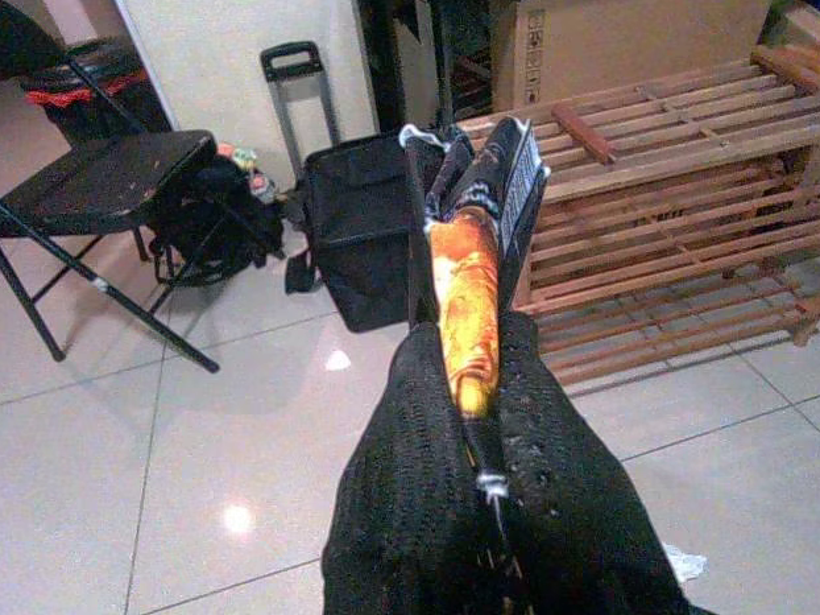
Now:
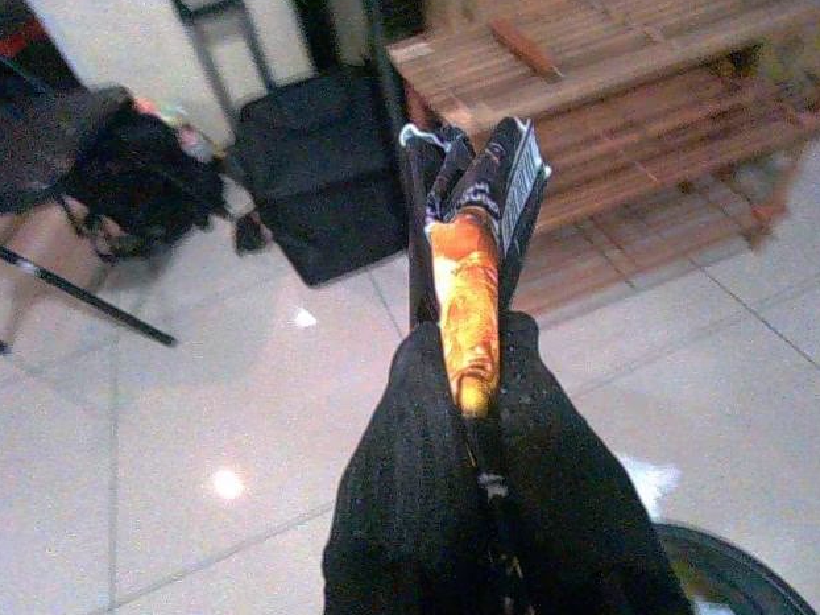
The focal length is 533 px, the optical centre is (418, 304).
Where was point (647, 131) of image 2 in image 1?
[693, 217]
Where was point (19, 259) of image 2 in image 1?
[91, 274]
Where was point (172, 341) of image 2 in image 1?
[215, 367]
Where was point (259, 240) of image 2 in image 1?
[307, 281]
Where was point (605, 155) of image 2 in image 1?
[651, 234]
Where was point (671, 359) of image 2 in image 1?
[704, 442]
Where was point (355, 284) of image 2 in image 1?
[394, 333]
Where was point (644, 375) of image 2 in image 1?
[674, 454]
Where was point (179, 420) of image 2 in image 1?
[213, 444]
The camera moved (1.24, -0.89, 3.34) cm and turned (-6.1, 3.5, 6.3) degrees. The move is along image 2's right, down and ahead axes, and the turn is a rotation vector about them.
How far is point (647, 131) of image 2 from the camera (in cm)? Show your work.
Same point in image 1: (693, 217)
Lens distortion: small
Without the rotation = (693, 217) rotated by (6.1, -3.5, -6.3) degrees = (645, 133)
Disparity in x = 645 - 647 = -2 px, too small to triangulate
Estimated depth ≈ 81.7 cm
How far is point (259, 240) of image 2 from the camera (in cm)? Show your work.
Same point in image 1: (307, 281)
Lens distortion: small
Without the rotation = (307, 281) rotated by (6.1, -3.5, -6.3) degrees = (266, 238)
Disparity in x = 266 - 259 = 7 px, too small to triangulate
Estimated depth ≈ 122.2 cm
